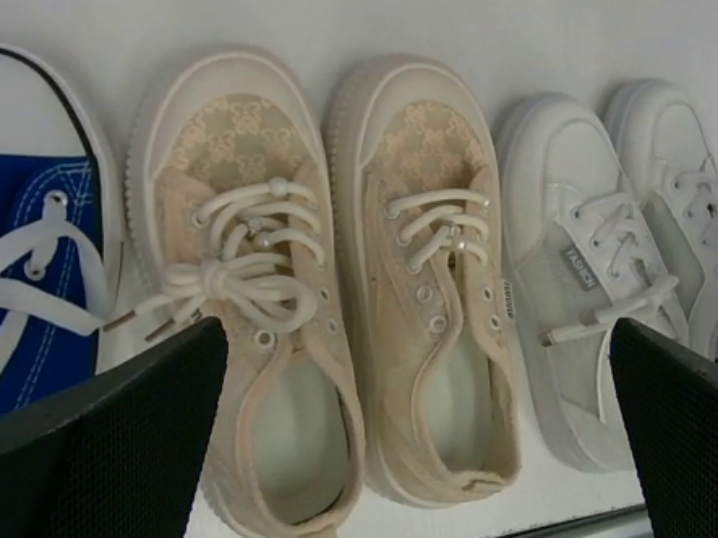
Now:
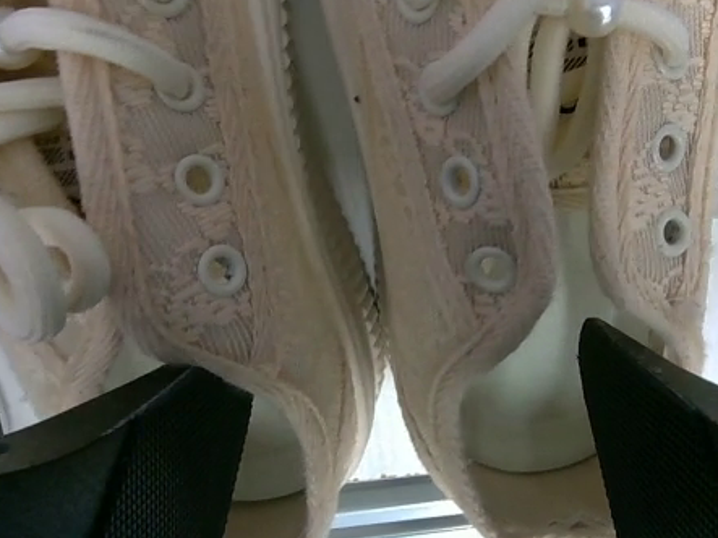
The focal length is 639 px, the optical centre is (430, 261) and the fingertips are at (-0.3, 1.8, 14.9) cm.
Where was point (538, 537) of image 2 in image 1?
[463, 470]
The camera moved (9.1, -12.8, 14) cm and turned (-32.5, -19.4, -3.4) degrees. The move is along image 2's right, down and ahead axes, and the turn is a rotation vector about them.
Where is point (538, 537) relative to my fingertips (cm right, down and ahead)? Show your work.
Match in image 1: (463, 470)
Lens distortion: small
With the camera's turn undone = (463, 470) rotated by (32.5, 19.4, 3.4) degrees = (693, 104)
Shift in y = 104 - 537 = -433 px
Pixels from centre = 104 - 261 = -157 px
Depth = (focal length * move down - pixels from centre * move ahead) / shift = (639 * (-12.8) - (-157) * 14) / (-433) = (-8179.2 - (-2198)) / (-433) = -5981.2 / (-433) = 13.8 cm
Right of the camera = (x - centre x) * depth / focal length = (538 - 430) * 13.8 / 639 = 2.3 cm
Down from the camera = (y - centre y) * depth / focal length = (537 - 261) * 13.8 / 639 = 6.0 cm
Offset = (right, down, depth) - fingertips = (2.3, 6.0, 13.8) - (-0.3, 1.8, 14.9) = (2.6, 4.2, -1.1) cm
Is that point where the fingertips would close? maybe
